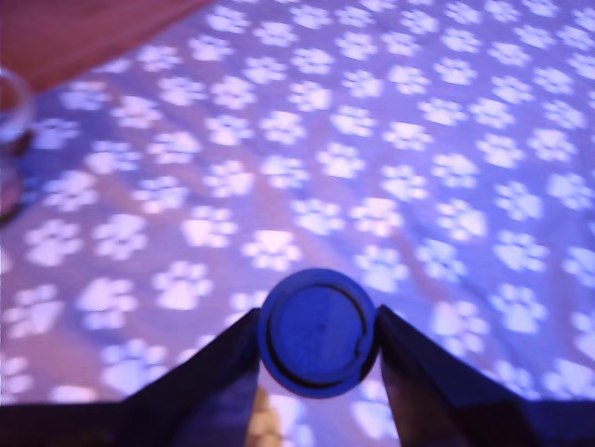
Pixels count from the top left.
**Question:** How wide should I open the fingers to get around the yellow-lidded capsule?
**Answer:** I can't spot any yellow-lidded capsule.

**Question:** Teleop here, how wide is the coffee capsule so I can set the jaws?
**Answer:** Roughly 1.3 inches.

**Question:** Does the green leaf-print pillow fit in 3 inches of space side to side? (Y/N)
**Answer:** I can't see the green leaf-print pillow here.

